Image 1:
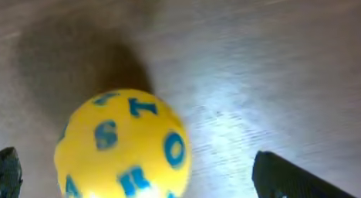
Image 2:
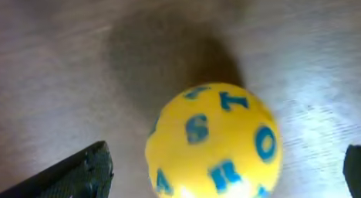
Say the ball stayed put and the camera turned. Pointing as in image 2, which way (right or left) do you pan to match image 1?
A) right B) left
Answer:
A
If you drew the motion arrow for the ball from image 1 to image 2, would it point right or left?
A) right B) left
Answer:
A
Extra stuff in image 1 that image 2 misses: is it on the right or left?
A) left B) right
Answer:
B
